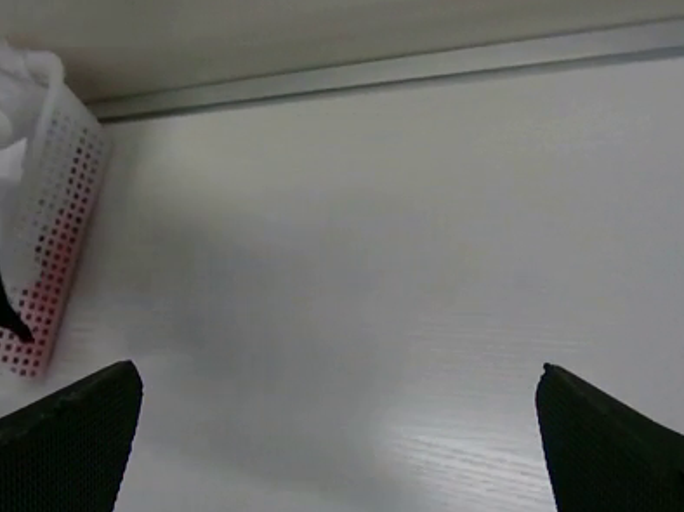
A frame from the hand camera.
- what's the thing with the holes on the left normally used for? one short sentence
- It's a basket, normally used for storing or carrying items.
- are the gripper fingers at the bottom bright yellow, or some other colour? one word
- Black
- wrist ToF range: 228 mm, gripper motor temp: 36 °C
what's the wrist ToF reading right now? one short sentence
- The wrist ToF range reads 228 mm.
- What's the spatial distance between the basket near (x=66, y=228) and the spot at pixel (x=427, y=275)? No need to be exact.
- 0.38 m
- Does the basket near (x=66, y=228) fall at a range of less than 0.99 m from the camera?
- Yes
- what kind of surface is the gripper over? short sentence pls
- It's over a smooth, pale, whitish surface, mostly bare.
